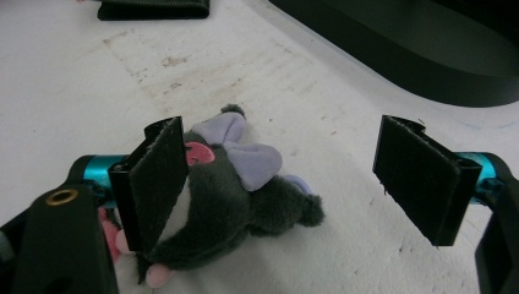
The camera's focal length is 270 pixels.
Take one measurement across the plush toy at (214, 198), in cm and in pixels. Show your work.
True size ≈ 5.8 cm
Edge pixels: (188, 132), (234, 248)
Size in the image = √((234 − 188)² + (248 − 132)²) = 125 px
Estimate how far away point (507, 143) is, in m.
0.18
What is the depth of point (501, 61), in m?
0.22
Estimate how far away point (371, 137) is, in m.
0.18
